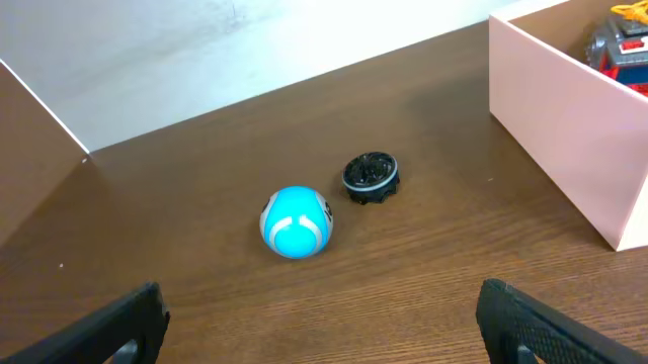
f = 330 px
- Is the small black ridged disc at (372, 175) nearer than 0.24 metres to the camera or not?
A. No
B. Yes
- A
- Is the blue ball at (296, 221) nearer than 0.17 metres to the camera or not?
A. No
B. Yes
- A
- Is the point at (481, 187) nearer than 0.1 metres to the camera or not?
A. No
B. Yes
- A
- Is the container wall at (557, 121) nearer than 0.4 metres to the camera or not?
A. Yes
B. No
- A
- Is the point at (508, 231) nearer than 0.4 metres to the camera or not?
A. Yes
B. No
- A
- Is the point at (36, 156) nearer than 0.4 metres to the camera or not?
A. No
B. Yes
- A
